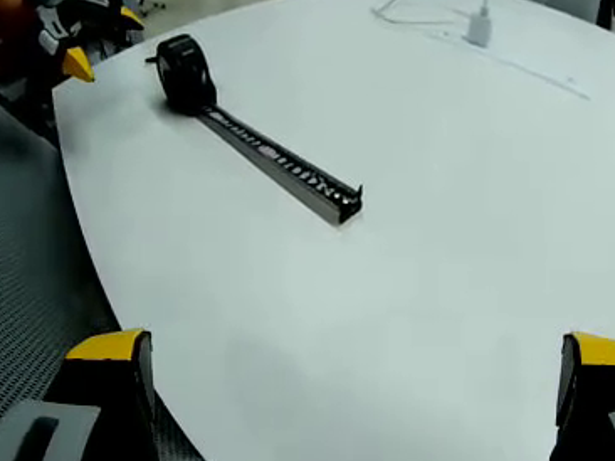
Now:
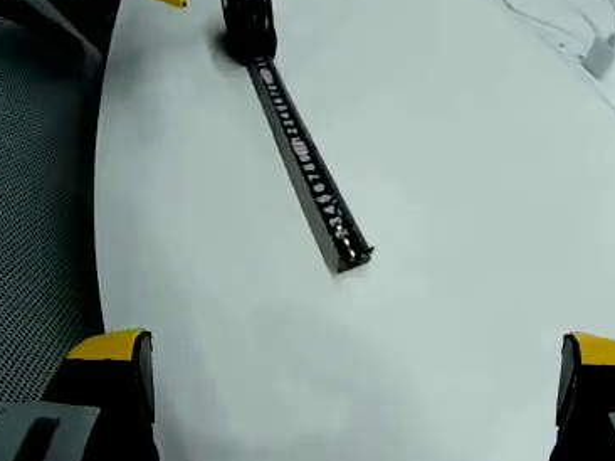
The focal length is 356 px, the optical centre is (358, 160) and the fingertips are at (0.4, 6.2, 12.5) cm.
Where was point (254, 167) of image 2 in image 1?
[230, 180]
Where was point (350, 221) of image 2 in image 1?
[333, 181]
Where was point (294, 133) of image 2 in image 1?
[258, 144]
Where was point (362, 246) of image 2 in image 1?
[351, 193]
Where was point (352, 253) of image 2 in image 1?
[344, 201]
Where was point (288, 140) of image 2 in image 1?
[254, 150]
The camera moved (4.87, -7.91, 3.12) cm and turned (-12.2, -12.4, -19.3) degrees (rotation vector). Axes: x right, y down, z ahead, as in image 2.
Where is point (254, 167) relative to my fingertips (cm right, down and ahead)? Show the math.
Match in image 1: (230, 180)
Lens distortion: small
With the camera's turn undone = (230, 180) rotated by (12.2, 12.4, 19.3) degrees = (322, 76)
Shift in y = 76 - 167 = -91 px
Pixels from centre = 76 - 160 = -84 px
Depth = (focal length × move down - pixels from centre × move ahead) / shift = (356 × (-7.91) - (-84) × 3.12) / (-91) = (-2815.96 - (-262.08)) / (-91) = -2553.88 / (-91) = 28.1 cm
Right of the camera ≈ -8.4 cm
Down from the camera ≈ 0.5 cm
From the fingertips = (right, down, depth) - fingertips = (-8.4, 0.5, 28.1) - (0.4, 6.2, 12.5) = (-8.8, -5.7, 15.6) cm
Between the fingers? no
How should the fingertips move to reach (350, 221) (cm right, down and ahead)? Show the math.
Match in image 1: (333, 181)
Lens distortion: small
With the camera's turn undone = (333, 181) rotated by (12.2, 12.4, 19.3) degrees = (417, 109)
Shift in y = 109 - 221 = -112 px
Pixels from centre = 109 - 160 = -51 px
Depth = (focal length × move down - pixels from centre × move ahead) / shift = (356 × (-7.91) - (-51) × 3.12) / (-112) = (-2815.96 - (-159.12)) / (-112) = -2656.84 / (-112) = 23.7 cm
Right of the camera = (x - centre x) × depth / focal length = (350 - 358) × 23.7 / 356 = -0.5 cm
Down from the camera = (y - centre y) × depth / focal length = (221 - 160) × 23.7 / 356 = 4.1 cm
From the fingertips = (right, down, depth) - fingertips = (-0.5, 4.1, 23.7) - (0.4, 6.2, 12.5) = (-0.9, -2.1, 11.2) cm
Between the fingers? no
